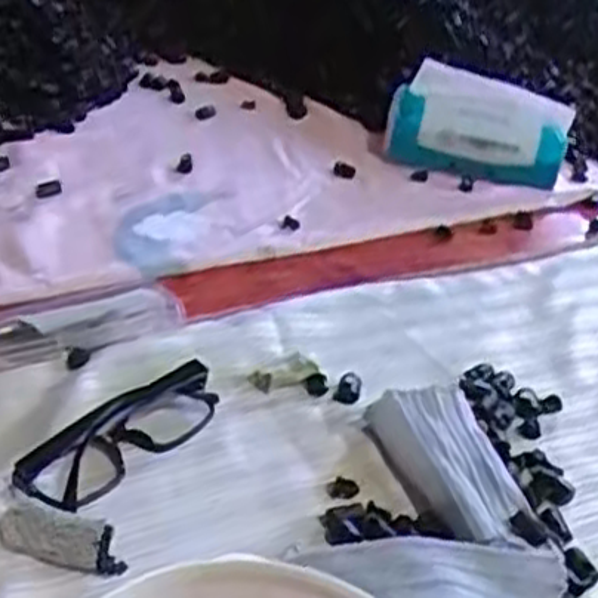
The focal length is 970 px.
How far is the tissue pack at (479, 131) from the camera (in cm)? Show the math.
Endpoints: (390, 102), (563, 159)
Real span ≈ 17.8 cm
Apparent span = √((563 − 390)² + (159 − 102)²) = 182 px
Distance = focal length × real span ÷ apparent span = 970 × 17.8 ÷ 182 = 94.9 cm
